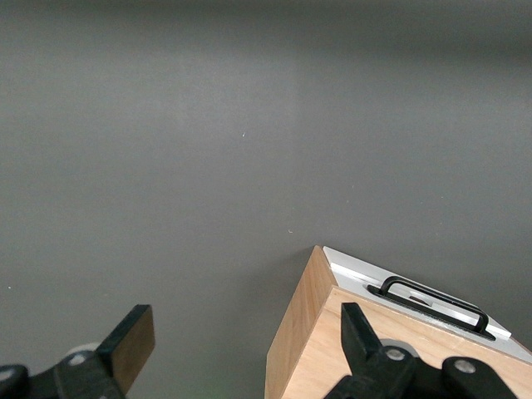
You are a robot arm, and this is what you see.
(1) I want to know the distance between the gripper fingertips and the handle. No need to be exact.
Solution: 37 cm
